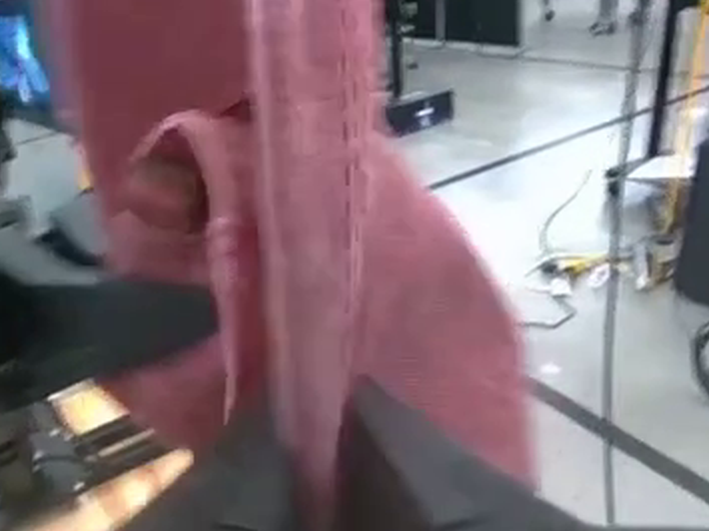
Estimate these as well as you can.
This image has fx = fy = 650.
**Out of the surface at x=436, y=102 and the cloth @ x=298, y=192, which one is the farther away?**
The surface at x=436, y=102.

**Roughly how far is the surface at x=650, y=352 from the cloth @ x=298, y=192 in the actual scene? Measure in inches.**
Around 94.6 in.

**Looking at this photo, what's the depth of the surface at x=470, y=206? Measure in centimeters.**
Around 352.5 cm.

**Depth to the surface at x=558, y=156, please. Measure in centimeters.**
Around 403.2 cm.

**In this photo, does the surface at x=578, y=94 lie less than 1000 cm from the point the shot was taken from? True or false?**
True.

